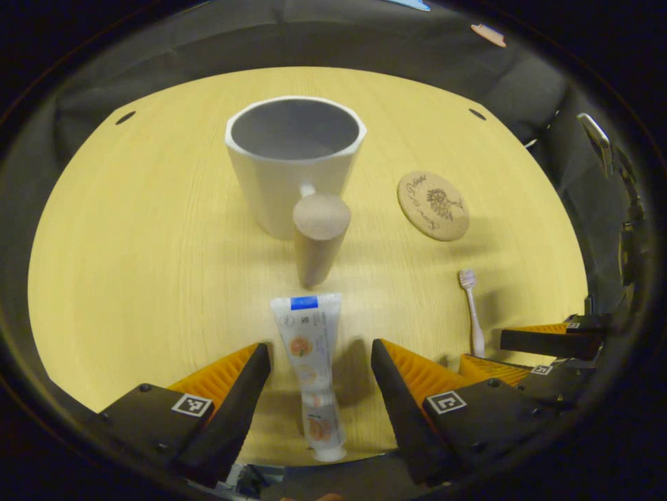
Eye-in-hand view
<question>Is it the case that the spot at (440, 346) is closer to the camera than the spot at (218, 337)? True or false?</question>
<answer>False.</answer>
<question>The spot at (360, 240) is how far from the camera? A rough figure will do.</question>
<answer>Estimated at 181 mm.</answer>
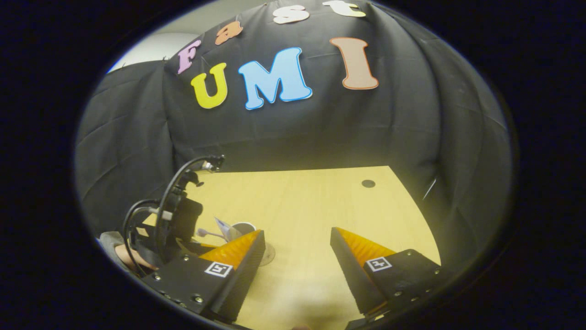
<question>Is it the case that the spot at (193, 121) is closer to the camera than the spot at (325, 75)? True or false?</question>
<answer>False.</answer>
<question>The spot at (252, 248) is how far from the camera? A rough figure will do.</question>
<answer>Estimated at 105 mm.</answer>
